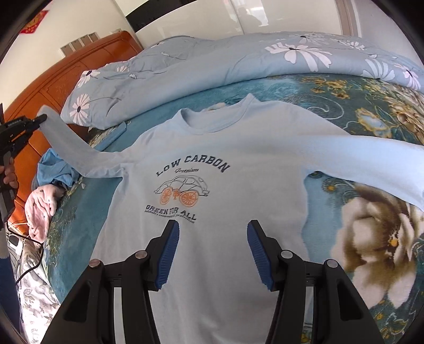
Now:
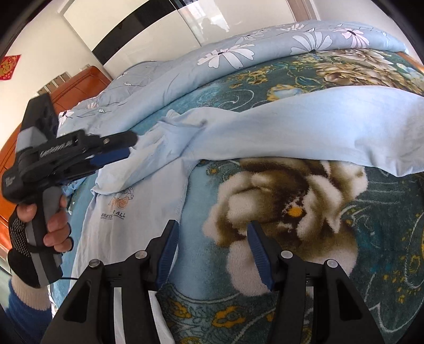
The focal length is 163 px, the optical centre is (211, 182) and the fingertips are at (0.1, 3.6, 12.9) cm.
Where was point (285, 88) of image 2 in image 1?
[369, 115]
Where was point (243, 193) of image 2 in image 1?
[363, 220]
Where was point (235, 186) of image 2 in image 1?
[356, 212]
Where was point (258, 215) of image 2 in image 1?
[374, 243]
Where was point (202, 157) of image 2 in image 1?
[319, 169]
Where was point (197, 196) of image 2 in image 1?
[319, 214]
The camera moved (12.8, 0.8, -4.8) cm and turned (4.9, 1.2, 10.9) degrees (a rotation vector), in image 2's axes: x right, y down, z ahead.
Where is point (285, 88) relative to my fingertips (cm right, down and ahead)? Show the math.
Match in image 1: (369, 115)
Lens distortion: too large to triangulate
Depth ≈ 23.0 cm
Right of the camera ≈ 13.0 cm
Down from the camera ≈ -16.4 cm
From the fingertips = (right, down, depth) - fingertips = (13.0, -16.4, 23.0) - (0.1, 3.6, 12.9) = (12.9, -20.0, 10.1) cm
Would closing now pinch that exact spot? no
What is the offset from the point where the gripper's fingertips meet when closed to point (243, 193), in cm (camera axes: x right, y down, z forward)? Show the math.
Match in image 1: (363, 220)
Lens distortion: too large to triangulate
Depth ≈ 15.6 cm
Right of the camera = (x - centre x) × depth / focal length = (243 - 211) × 15.6 / 163 = 3.1 cm
Down from the camera = (y - centre y) × depth / focal length = (193 - 182) × 15.6 / 163 = 1.1 cm
From the fingertips = (right, down, depth) - fingertips = (3.1, 1.1, 15.6) - (0.1, 3.6, 12.9) = (3.0, -2.5, 2.7) cm
Would closing now pinch that exact spot? no
